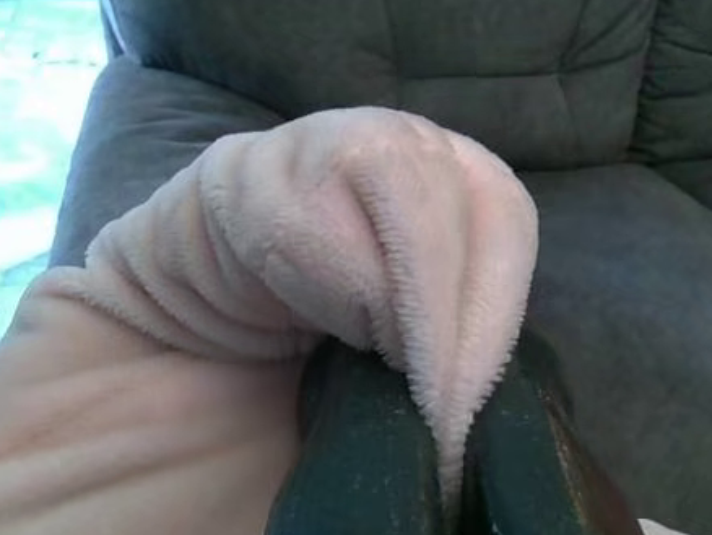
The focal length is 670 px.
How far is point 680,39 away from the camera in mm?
862

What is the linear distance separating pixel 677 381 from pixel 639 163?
45.3 centimetres

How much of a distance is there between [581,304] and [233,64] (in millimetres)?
426

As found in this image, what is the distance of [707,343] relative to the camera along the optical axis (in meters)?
0.582

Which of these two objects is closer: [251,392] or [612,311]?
[251,392]

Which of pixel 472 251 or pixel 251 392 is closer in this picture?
pixel 472 251

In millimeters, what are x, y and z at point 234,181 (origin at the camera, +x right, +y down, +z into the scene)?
(-16, -11, 87)

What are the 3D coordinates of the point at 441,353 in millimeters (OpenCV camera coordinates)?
(8, 9, 65)

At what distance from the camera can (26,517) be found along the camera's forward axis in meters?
0.093

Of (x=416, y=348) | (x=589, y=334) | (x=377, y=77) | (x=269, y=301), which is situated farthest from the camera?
(x=377, y=77)

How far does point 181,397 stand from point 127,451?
0.012 m

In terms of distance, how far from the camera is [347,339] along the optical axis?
0.076 meters

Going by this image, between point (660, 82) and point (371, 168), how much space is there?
0.931 metres

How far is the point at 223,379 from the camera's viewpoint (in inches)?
4.35

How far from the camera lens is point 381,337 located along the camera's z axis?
7.0cm

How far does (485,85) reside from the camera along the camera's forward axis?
2.578ft

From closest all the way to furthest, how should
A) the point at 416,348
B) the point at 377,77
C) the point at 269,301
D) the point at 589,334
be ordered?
the point at 416,348 < the point at 269,301 < the point at 589,334 < the point at 377,77

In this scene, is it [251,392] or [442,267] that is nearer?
[442,267]

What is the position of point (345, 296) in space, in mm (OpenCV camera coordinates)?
(-1, 3, 70)

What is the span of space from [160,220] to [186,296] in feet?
0.042

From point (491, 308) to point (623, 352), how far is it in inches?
21.58

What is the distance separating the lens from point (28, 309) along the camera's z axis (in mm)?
120

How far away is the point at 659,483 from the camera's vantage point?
19.66 inches
